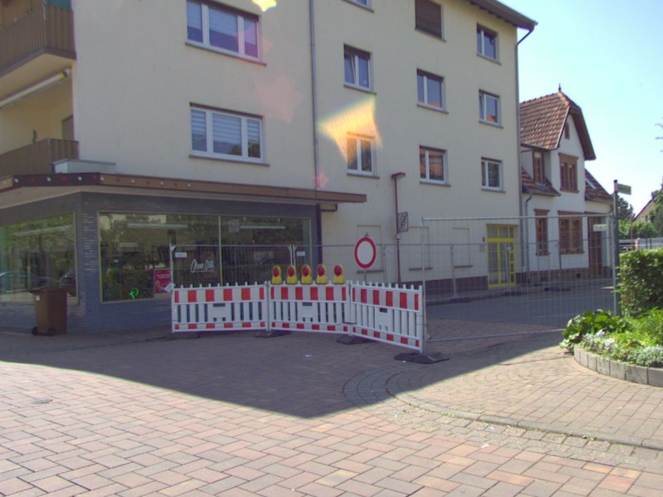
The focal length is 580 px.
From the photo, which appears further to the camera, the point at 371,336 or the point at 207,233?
the point at 207,233

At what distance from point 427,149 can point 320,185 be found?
590cm

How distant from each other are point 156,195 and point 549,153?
21218mm

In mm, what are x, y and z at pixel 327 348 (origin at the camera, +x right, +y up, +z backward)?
(-63, -1708, -10185)

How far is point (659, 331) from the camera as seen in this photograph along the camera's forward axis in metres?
7.82

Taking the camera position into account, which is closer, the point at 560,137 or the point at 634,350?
the point at 634,350

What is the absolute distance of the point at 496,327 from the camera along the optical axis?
12.5 m

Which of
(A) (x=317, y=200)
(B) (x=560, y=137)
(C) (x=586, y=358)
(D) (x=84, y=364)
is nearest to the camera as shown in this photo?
(C) (x=586, y=358)

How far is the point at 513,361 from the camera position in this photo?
788 centimetres

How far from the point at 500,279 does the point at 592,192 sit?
1416cm

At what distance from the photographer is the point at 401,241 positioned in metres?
20.6

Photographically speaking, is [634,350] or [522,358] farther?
[522,358]

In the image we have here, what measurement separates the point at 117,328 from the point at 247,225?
222 inches

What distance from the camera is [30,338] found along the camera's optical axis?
42.6 feet

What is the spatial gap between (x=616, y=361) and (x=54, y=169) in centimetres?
1179

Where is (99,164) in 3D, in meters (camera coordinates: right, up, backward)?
(-4.99, 1.76, -12.82)

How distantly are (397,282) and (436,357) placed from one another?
39.5 feet

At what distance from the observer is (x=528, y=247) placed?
26.7 m

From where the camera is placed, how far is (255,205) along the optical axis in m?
16.5

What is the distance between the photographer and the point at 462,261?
23.4 metres

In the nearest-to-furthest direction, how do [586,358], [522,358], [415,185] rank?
[586,358]
[522,358]
[415,185]

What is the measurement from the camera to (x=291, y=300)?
11574mm

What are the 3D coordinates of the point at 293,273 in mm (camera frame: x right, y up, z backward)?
(-930, -624, -14778)
